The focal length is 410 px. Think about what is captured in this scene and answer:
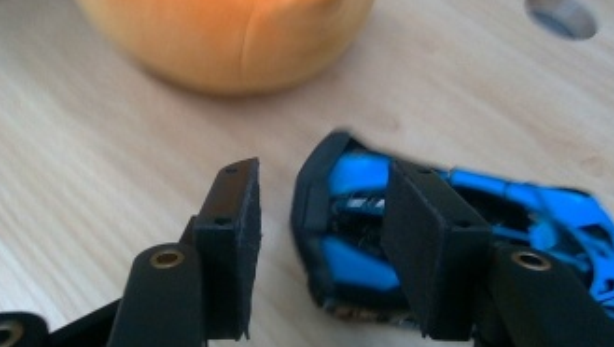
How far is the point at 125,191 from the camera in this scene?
171 mm

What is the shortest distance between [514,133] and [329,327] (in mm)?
147

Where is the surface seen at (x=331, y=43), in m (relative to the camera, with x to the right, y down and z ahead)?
(0.011, -0.060, 0.189)

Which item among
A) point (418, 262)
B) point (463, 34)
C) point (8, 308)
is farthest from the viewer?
point (463, 34)

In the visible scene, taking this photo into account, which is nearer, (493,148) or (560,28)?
(493,148)

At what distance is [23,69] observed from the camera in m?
0.192

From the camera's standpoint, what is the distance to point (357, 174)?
162 mm

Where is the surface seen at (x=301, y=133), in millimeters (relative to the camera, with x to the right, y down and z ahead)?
(-3, -20, 201)

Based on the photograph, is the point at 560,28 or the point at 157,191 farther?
the point at 560,28

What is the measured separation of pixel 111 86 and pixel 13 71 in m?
0.048

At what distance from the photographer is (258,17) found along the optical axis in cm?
15.3

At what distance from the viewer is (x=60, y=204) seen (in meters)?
0.163

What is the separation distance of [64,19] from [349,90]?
160 mm

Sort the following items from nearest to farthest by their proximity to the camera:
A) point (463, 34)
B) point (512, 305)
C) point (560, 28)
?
point (512, 305) → point (463, 34) → point (560, 28)

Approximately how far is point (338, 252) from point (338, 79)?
113 millimetres

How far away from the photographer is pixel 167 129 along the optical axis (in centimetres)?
18.9

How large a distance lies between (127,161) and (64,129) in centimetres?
3.5

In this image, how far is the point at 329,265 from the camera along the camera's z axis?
13.9 cm

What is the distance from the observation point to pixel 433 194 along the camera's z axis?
8.6 centimetres

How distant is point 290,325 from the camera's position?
0.157 metres

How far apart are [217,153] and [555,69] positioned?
0.695ft

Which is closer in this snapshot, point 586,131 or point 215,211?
point 215,211

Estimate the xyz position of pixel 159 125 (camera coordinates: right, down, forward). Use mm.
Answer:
(-71, -23, 190)
